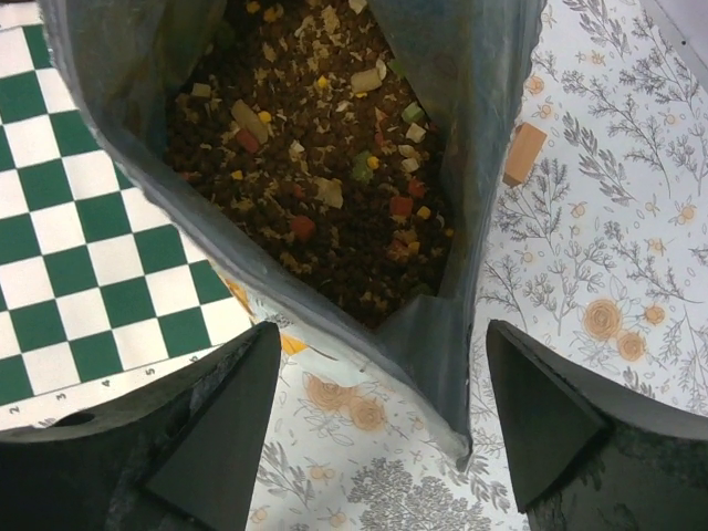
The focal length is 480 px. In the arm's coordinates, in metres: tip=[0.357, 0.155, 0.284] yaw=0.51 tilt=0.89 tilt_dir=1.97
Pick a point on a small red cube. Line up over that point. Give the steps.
Small red cube: at (300, 226)
Spot straight below the gripper: (353, 302)
Gap right in the picture ≈ -0.033 m
Gap up in the picture ≈ 0.048 m
Picture right, in the arm's axes = (cos(yaw), sin(yaw)) = (cos(0.51), sin(0.51)) = (0.873, 0.488)
Picture up, in the arm's axes = (-sin(yaw), cos(yaw)) = (-0.488, 0.873)
Move = gap right · picture right + gap up · picture up = -0.033 · (0.873, 0.488) + 0.048 · (-0.488, 0.873) = (-0.052, 0.026) m
New position = tip + move = (0.357, 0.155) + (-0.052, 0.026) = (0.305, 0.181) m
Length of the move = √((-0.052)² + 0.026²) = 0.058 m
Lined up before the move (within 0.02 m)? 0.058 ≥ 0.02, so no
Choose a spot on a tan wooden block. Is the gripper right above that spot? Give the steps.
Tan wooden block: at (528, 141)
Spot straight below the gripper: (353, 302)
Gap right in the picture ≈ 0.162 m
Gap up in the picture ≈ 0.136 m
Picture right, in the arm's axes = (cos(yaw), sin(yaw)) = (cos(0.51), sin(0.51)) = (0.873, 0.488)
Picture up, in the arm's axes = (-sin(yaw), cos(yaw)) = (-0.488, 0.873)
Move = gap right · picture right + gap up · picture up = 0.162 · (0.873, 0.488) + 0.136 · (-0.488, 0.873) = (0.075, 0.198) m
New position = tip + move = (0.357, 0.155) + (0.075, 0.198) = (0.432, 0.353) m
Length of the move = √(0.075² + 0.198²) = 0.212 m
Lined up (within 0.02 m)? 0.212 ≥ 0.02, so no
